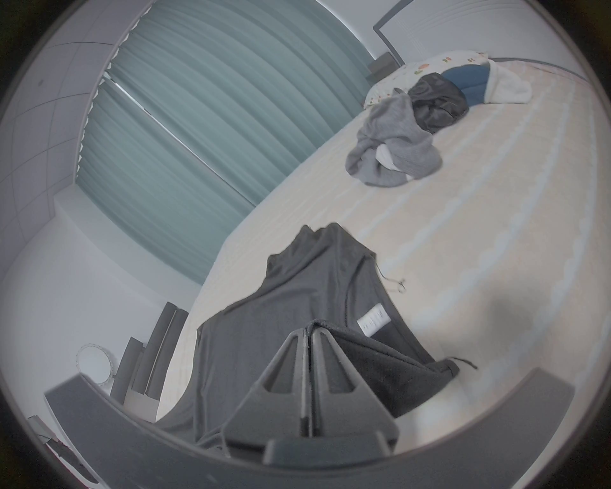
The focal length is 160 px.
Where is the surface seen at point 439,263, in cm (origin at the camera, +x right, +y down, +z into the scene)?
(13.9, 1.9, 14.0)

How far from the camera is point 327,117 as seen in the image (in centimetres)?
113.3

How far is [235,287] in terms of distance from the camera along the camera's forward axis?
0.497 m

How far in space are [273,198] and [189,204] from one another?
45.84 inches

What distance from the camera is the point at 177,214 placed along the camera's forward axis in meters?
1.528

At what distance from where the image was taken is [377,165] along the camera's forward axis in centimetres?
28.6

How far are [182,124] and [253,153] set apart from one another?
0.722 metres

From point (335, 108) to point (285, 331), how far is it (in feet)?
5.035

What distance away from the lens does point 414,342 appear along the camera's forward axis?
11.5 cm

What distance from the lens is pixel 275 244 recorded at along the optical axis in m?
0.465

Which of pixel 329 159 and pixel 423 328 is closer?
pixel 423 328

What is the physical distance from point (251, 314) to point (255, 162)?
1.359 metres

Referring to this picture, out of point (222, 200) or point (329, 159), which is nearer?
point (329, 159)

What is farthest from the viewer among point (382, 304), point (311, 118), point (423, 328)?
point (311, 118)

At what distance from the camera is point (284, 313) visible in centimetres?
26.1

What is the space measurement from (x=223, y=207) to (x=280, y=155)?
0.762m

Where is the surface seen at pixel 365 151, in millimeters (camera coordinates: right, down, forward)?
(137, -212, 331)

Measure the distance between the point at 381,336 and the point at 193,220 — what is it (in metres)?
1.997

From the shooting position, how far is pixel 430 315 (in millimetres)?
121

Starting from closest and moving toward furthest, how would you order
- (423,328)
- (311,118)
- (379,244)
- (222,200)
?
(423,328) → (379,244) → (311,118) → (222,200)

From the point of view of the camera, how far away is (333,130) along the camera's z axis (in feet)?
3.920

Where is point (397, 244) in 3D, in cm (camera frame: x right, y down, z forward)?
(11.7, -0.1, 19.2)

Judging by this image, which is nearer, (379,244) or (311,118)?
(379,244)
